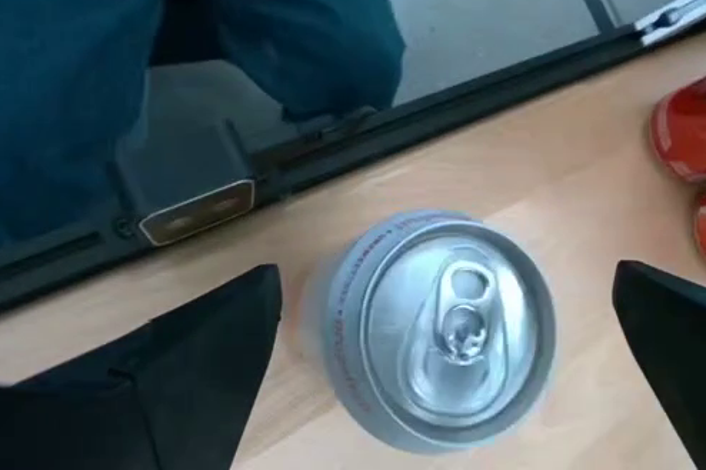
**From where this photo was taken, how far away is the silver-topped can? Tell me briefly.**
118 mm.

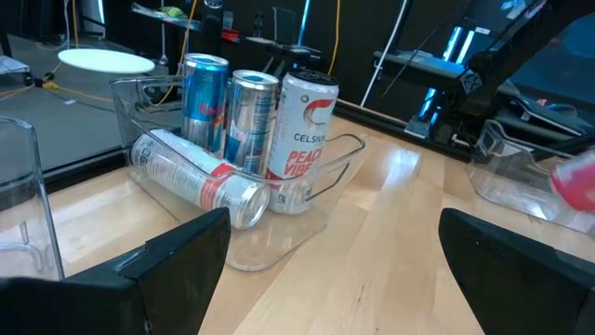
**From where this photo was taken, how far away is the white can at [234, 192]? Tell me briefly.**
292 mm.

